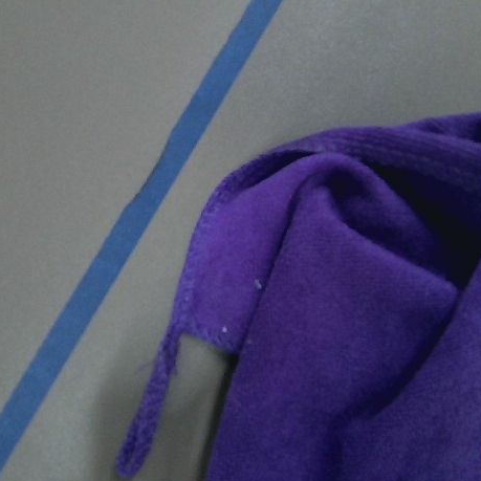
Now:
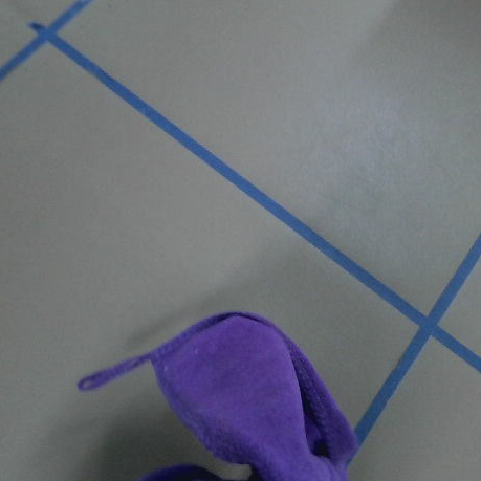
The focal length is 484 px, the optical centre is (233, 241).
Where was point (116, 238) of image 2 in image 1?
out of view
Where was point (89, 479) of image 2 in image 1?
out of view
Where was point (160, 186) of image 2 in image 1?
out of view
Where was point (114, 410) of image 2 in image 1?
out of view
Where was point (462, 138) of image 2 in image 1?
out of view
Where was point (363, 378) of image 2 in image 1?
out of view
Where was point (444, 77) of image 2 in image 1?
out of view
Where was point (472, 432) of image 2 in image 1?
out of view
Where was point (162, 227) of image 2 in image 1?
out of view
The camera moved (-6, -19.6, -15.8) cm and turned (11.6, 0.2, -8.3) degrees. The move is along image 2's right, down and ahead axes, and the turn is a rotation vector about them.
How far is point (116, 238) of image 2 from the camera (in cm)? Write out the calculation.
Match in image 1: out of view, so can't triangulate
Estimated depth: about 37.7 cm
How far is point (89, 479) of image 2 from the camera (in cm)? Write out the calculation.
Match in image 1: out of view, so can't triangulate
Estimated depth: about 33.0 cm
